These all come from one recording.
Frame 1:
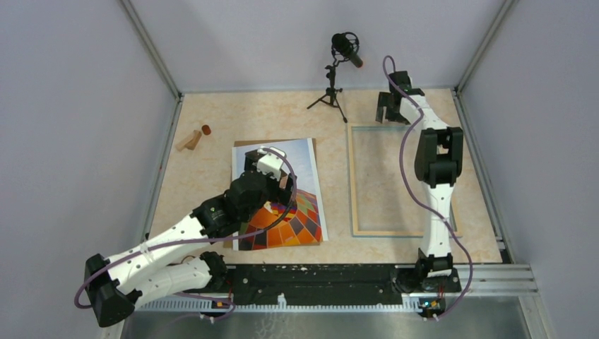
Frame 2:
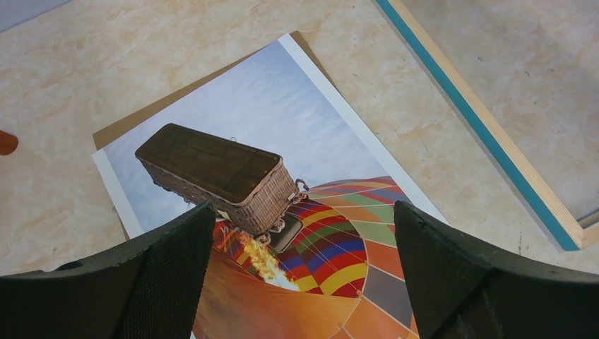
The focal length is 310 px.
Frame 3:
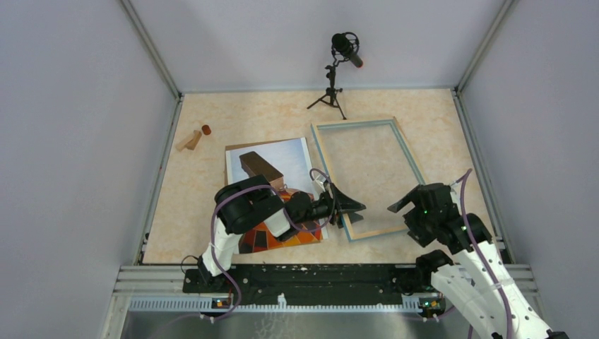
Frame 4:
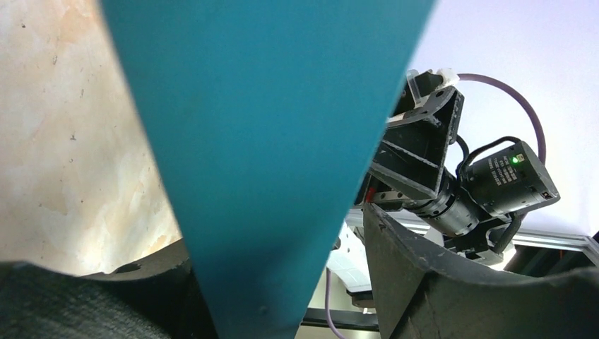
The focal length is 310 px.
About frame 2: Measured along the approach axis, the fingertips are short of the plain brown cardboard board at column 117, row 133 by 20.7 cm.
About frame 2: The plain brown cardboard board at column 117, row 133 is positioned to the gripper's left.
